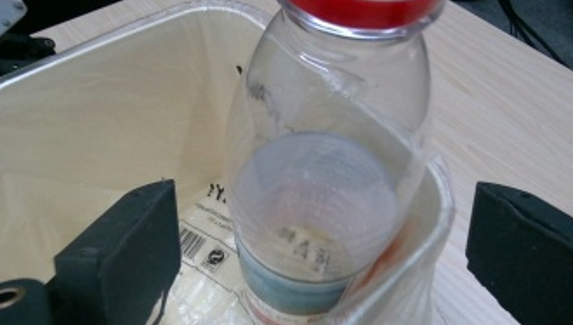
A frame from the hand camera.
Estimate the distance from the camera to point (506, 66). Give it in centimeters.
Answer:
38.5
Estimate how far from the lens point (11, 152) is. Give it in centimeters.
Answer:
16.6
How far is point (488, 160) from me, looking through this camera? Give it in centimeters.
Answer:
31.4
I'd like the distance from the camera to point (70, 59). Give it in centimeters.
Answer:
16.6
How far off is point (2, 226) from whoever took this picture? Give it in centimeters.
Answer:
16.5
